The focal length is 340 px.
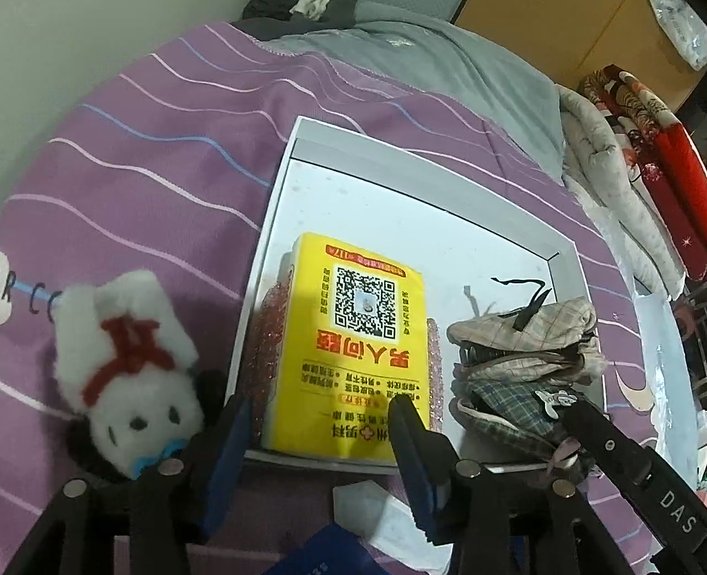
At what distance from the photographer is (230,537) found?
99 mm

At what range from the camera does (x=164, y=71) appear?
194 mm

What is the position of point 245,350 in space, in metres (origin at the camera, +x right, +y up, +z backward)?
(-0.042, -0.024, -0.125)

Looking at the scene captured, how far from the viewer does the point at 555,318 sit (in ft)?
0.564

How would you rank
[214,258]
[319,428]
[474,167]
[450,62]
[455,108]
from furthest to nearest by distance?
[450,62]
[455,108]
[474,167]
[214,258]
[319,428]

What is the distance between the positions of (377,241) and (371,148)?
0.211 feet

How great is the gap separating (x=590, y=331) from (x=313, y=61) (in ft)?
1.021

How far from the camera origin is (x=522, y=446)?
0.156m

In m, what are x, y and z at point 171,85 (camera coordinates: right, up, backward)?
(-0.131, 0.159, -0.195)

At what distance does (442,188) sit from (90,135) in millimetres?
238

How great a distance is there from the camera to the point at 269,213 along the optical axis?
15.1 centimetres

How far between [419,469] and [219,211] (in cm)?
15.6

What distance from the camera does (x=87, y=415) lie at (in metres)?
0.082

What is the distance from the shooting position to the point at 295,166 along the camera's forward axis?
0.220 meters

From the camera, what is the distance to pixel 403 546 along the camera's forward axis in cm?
12.2

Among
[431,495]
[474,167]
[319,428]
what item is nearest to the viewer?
[431,495]

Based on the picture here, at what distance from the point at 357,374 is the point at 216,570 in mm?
100

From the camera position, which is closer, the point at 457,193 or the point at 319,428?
the point at 319,428

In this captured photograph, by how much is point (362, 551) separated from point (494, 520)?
0.081 m

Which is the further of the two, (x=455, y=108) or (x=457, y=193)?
(x=455, y=108)

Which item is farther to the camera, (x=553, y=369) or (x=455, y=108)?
(x=455, y=108)

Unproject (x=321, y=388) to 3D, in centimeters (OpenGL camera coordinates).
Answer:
(-1.2, -3.7, -12.0)

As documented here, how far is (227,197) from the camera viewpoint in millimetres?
176
